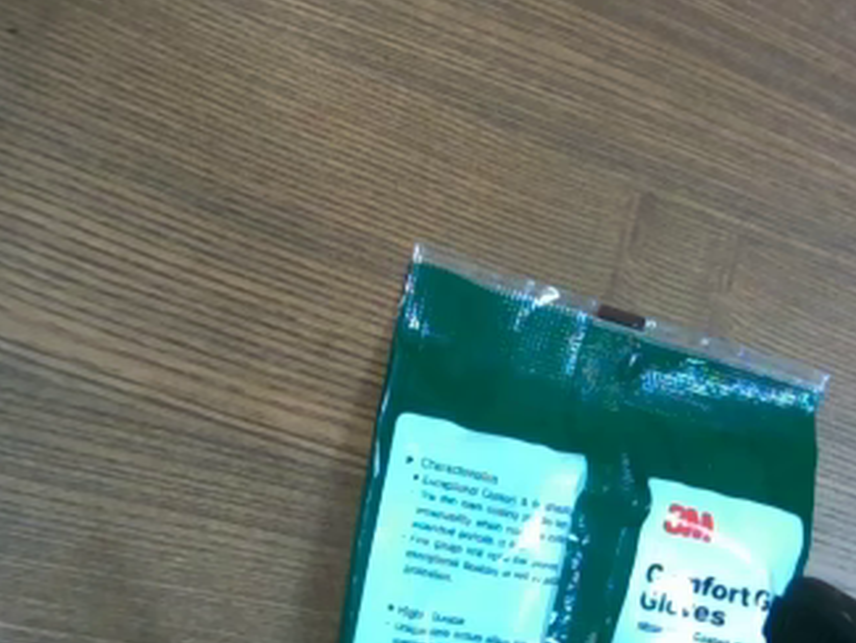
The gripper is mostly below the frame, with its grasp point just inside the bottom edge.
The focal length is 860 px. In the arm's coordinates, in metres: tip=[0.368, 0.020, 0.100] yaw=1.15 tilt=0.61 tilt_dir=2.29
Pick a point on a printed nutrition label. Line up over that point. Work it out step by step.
Printed nutrition label: pixel (478, 488)
Going straight down, the gripper lands at: (193, 513)
Gap right in the picture ~ 0.069 m
Gap up in the picture ~ 0.006 m
Picture right, in the arm's axes = (cos(yaw), sin(yaw)) = (cos(1.15), sin(1.15)) = (0.408, 0.913)
Picture up, in the arm's axes = (-sin(yaw), cos(yaw)) = (-0.913, 0.408)
Move = gap right * picture right + gap up * picture up = 0.069 * (0.408, 0.913) + 0.006 * (-0.913, 0.408) = (0.023, 0.065) m
Goal = tip + move = (0.368, 0.020) + (0.023, 0.065) = (0.391, 0.085) m
Distance to move = sqrt(0.023**2 + 0.065**2) = 0.069 m
Lined up to begin with (within 0.02 m)? 0.069 >= 0.02, so no
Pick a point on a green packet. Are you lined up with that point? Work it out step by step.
Green packet: pixel (583, 538)
Going straight down, the gripper lands at: (193, 513)
Gap right in the picture ~ 0.097 m
Gap up in the picture ~ -0.007 m
Picture right, in the arm's axes = (cos(yaw), sin(yaw)) = (cos(1.15), sin(1.15)) = (0.408, 0.913)
Picture up, in the arm's axes = (-sin(yaw), cos(yaw)) = (-0.913, 0.408)
Move = gap right * picture right + gap up * picture up = 0.097 * (0.408, 0.913) + (-0.007) * (-0.913, 0.408) = (0.046, 0.086) m
Goal = tip + move = (0.368, 0.020) + (0.046, 0.086) = (0.414, 0.106) m
Distance to move = sqrt(0.046**2 + 0.086**2) = 0.098 m
Lined up (within 0.02 m)? 0.098 >= 0.02, so no
